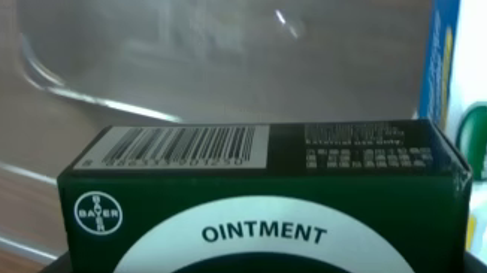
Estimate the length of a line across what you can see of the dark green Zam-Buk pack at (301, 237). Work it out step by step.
Physical span ≈ 6.1 cm
Endpoints: (69, 237), (463, 237)
Apparent span = 463 - 69 = 394 px
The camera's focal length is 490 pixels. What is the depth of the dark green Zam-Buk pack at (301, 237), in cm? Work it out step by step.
Distance = focal length · physical span / apparent span = 490 · 6.1 / 394 = 7.6 cm
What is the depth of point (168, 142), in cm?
8.4
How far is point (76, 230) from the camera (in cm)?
7.5
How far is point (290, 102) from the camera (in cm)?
21.7
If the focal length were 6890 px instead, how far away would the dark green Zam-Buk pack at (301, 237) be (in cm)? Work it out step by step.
Distance = focal length · physical span / apparent span = 6890 · 6.1 / 394 = 106.7 cm
